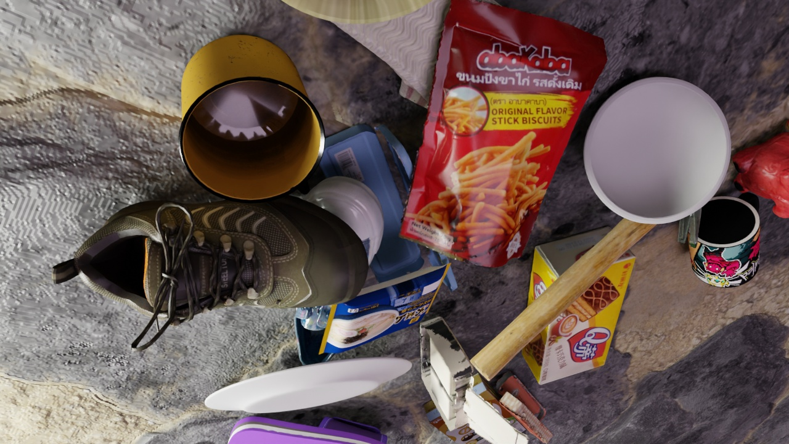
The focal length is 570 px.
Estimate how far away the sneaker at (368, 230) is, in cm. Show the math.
Edge pixels: (335, 176), (327, 360)
Real size across the line of sight ≈ 18.4 cm
Apparent size = √((335 - 327)² + (360 - 176)²) = 184 px
Distance = focal length × real size / apparent size = 570 × 18.4 / 184 = 57.0 cm
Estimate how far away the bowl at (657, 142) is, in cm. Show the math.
Edge pixels: (583, 150), (731, 150)
Real size across the line of sight ≈ 15.6 cm
Apparent size = 731 - 583 = 148 px
Distance = focal length × real size / apparent size = 570 × 15.6 / 148 = 60.1 cm
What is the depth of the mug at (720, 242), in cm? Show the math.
Edge pixels: (724, 196), (724, 287)
Real size across the line of sight ≈ 12.2 cm
Apparent size = 287 - 196 = 91 px
Distance = focal length × real size / apparent size = 570 × 12.2 / 91 = 76.4 cm
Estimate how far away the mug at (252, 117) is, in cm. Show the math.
Edge pixels: (252, 35), (252, 201)
Real size across the line of sight ≈ 13.0 cm
Apparent size = 201 - 35 = 166 px
Distance = focal length × real size / apparent size = 570 × 13.0 / 166 = 44.6 cm
